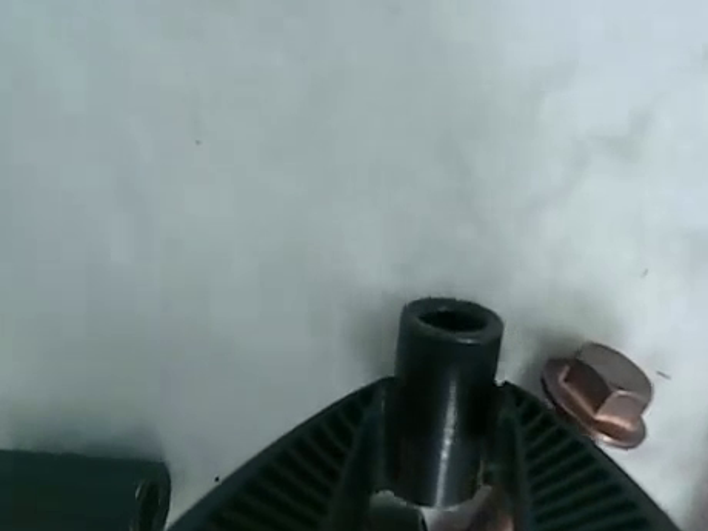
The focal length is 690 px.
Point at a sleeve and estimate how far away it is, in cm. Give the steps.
Position in the image: (450, 357)
Edges: (424, 506), (455, 299)
Span in the image = √((455 - 424)² + (506 - 299)²) = 209 px
True span ≈ 3.6 cm
Depth = focal length × true span / span in the image = 690 × 3.6 / 209 = 11.9 cm
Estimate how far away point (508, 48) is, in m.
0.103
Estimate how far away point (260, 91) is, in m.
0.107
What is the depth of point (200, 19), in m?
0.104
